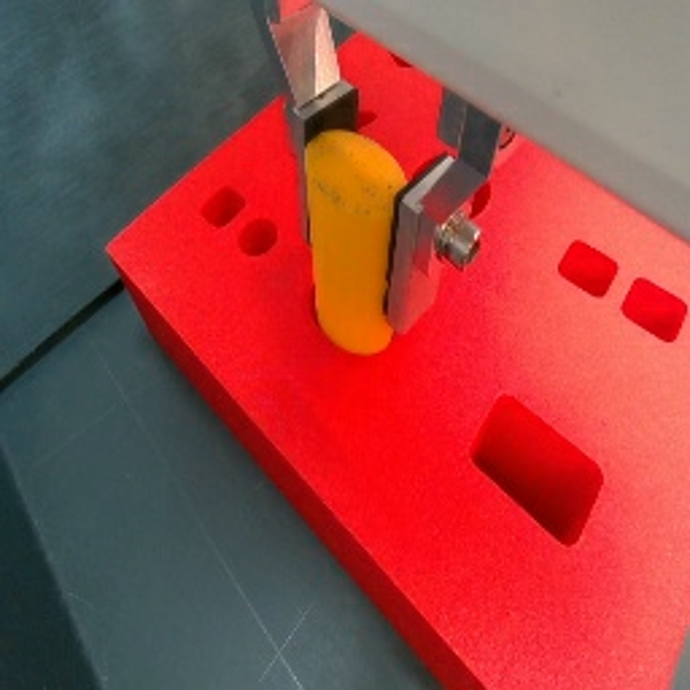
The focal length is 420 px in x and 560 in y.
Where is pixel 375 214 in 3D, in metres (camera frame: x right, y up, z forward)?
(0.011, 0.027, 0.115)

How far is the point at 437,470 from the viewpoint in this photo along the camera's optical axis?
5.39 inches

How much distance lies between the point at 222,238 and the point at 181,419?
2.81 inches

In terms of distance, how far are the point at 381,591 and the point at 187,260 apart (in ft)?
0.432

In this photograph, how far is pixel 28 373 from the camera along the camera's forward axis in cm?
23.2

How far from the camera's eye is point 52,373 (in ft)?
0.755

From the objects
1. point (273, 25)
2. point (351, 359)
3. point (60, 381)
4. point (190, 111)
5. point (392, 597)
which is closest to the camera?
point (273, 25)

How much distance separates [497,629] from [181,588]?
12.6cm

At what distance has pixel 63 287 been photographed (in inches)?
9.29

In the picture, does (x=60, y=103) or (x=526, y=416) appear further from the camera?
(x=60, y=103)

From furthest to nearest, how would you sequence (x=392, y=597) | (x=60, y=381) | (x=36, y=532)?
(x=60, y=381) → (x=36, y=532) → (x=392, y=597)

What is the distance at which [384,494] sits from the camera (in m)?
0.135

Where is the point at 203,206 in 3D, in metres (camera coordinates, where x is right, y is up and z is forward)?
(-0.065, 0.052, 0.204)

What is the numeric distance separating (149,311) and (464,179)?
152 mm

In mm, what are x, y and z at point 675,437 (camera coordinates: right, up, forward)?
(109, -22, 135)

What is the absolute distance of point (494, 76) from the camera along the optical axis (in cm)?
6.2

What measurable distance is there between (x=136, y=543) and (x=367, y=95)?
20.6cm

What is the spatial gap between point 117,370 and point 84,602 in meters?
0.089

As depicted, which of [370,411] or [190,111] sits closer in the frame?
[370,411]

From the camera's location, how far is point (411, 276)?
12.1cm

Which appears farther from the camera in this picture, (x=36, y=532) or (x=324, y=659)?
(x=36, y=532)

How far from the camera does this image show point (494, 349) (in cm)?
15.5

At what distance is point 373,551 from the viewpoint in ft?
0.420
